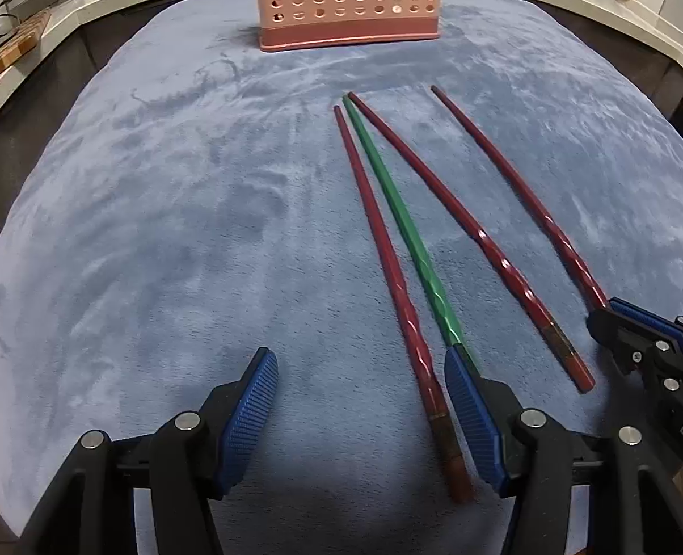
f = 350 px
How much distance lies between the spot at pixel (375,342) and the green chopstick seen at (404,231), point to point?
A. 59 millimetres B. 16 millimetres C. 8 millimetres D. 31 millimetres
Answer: A.
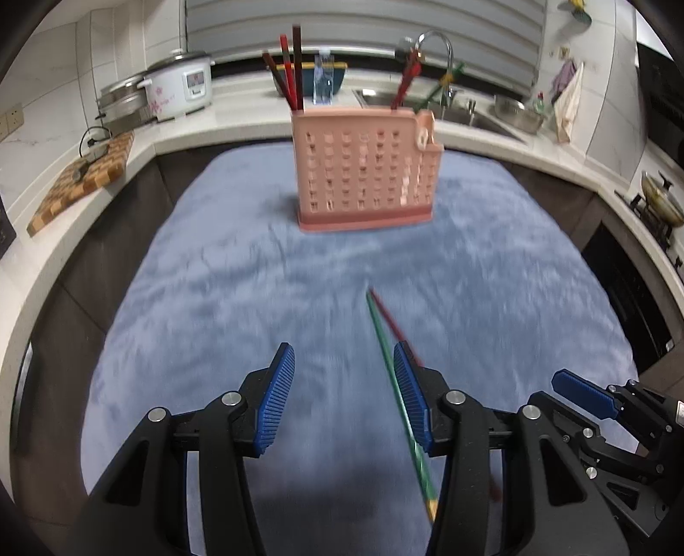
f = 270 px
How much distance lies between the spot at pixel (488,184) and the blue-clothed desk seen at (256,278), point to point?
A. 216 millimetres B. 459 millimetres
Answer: B.
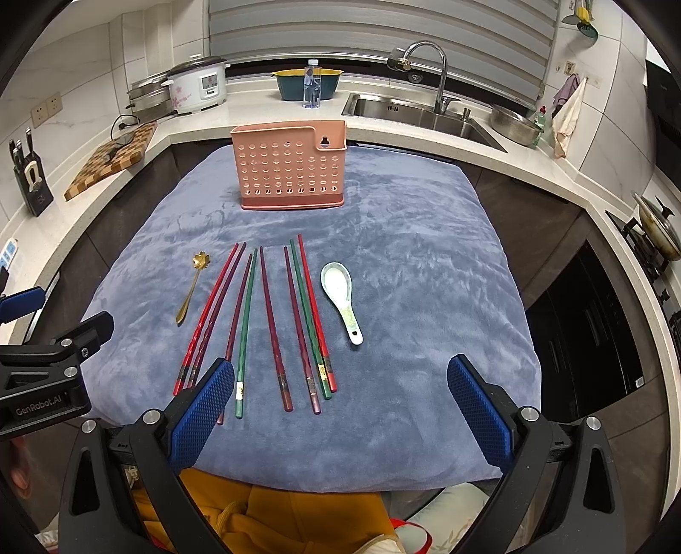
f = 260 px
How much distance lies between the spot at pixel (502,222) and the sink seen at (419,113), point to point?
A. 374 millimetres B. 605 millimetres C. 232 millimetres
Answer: B.
